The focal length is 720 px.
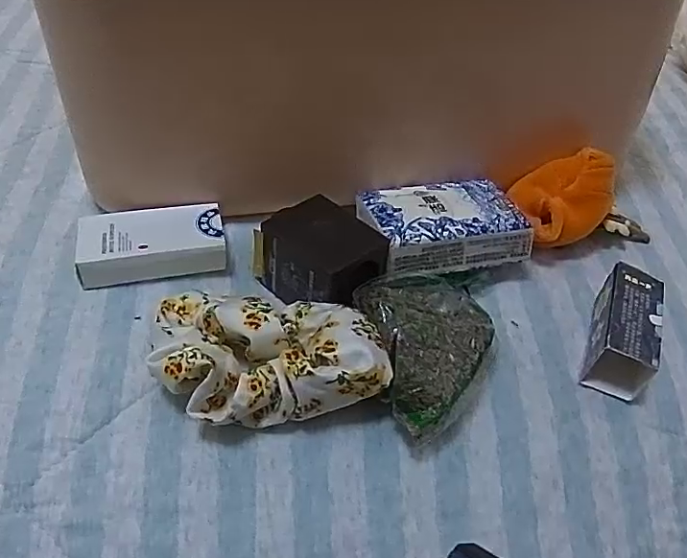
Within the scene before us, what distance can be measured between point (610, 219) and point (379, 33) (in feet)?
0.47

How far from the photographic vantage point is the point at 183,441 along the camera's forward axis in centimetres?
23.1

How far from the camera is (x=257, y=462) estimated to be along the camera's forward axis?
0.754 feet

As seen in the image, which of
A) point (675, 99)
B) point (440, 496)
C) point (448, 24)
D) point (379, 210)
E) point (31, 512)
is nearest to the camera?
point (31, 512)

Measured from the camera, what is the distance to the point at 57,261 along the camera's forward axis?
0.28m

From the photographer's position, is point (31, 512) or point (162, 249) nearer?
point (31, 512)

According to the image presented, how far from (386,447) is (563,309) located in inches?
4.18

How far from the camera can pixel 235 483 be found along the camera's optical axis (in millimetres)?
224

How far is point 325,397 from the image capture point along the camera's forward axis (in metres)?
0.23

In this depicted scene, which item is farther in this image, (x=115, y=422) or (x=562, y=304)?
(x=562, y=304)

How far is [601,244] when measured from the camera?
0.33 meters

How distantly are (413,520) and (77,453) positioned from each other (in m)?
0.12

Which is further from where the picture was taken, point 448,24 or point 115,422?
point 448,24

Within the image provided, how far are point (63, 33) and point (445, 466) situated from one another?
203mm

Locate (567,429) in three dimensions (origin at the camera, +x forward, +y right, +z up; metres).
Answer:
(0.254, 0.085, -0.053)

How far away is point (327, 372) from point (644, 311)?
5.21 inches

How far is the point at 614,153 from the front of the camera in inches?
13.19

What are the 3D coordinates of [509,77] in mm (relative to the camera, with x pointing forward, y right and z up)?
(282, 69, 83)

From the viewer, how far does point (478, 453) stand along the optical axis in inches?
9.59

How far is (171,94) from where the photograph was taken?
0.26 meters

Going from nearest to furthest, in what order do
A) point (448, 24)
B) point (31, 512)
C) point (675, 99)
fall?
point (31, 512) → point (448, 24) → point (675, 99)

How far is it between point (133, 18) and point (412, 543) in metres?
0.20

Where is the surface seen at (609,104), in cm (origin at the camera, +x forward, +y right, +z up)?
(30.9, 12.4, 8.2)
